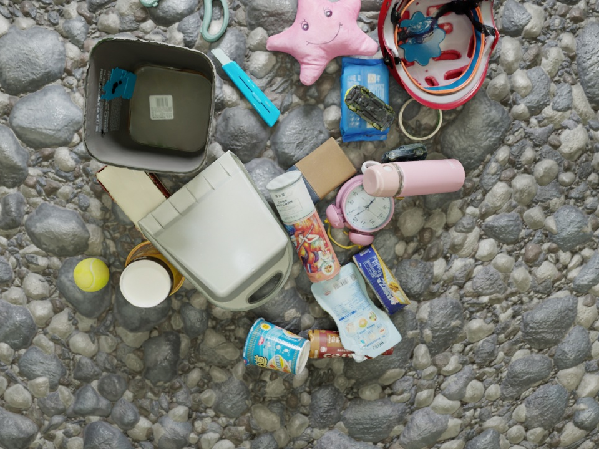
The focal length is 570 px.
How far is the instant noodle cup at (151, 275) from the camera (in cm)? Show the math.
Opposite edges: (131, 249), (174, 293)
Actual size ≈ 11.6 cm
Size in the image = √((174 − 131)² + (293 − 249)²) = 62 px
Distance = focal length × actual size ÷ size in the image = 570 × 11.6 ÷ 62 = 106.6 cm
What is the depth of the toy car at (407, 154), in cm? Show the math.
Opposite edges: (382, 157), (427, 153)
Actual size ≈ 8.9 cm
Size in the image = √((427 − 382)² + (157 − 153)²) = 45 px
Distance = focal length × actual size ÷ size in the image = 570 × 8.9 ÷ 45 = 112.7 cm
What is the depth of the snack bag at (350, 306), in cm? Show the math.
Opposite edges: (341, 266), (390, 348)
Actual size ≈ 19.3 cm
Size in the image = √((390 − 341)² + (348 − 266)²) = 96 px
Distance = focal length × actual size ÷ size in the image = 570 × 19.3 ÷ 96 = 114.6 cm
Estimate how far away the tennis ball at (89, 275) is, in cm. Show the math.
Opposite edges: (72, 274), (109, 274)
Actual size ≈ 7.1 cm
Size in the image = 109 − 72 = 37 px
Distance = focal length × actual size ÷ size in the image = 570 × 7.1 ÷ 37 = 109.4 cm
